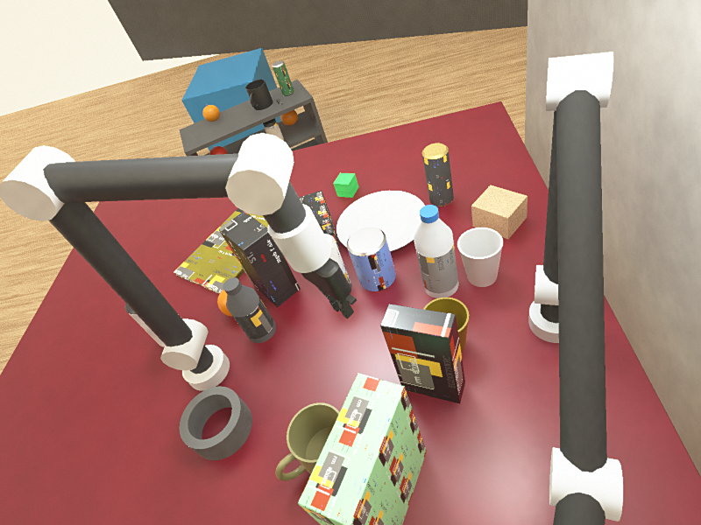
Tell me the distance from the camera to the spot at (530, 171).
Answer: Around 101.5 centimetres.
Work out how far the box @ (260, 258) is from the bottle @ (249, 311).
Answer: Around 9.9 centimetres.
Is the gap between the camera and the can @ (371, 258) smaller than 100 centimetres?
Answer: Yep.
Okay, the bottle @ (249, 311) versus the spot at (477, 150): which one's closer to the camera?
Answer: The bottle @ (249, 311).
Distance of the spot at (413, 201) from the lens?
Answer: Around 101.9 centimetres.
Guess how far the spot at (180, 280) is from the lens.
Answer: Around 106.1 centimetres.
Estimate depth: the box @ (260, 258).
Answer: Around 84.2 centimetres.
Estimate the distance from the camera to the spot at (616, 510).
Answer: Around 45.2 centimetres.
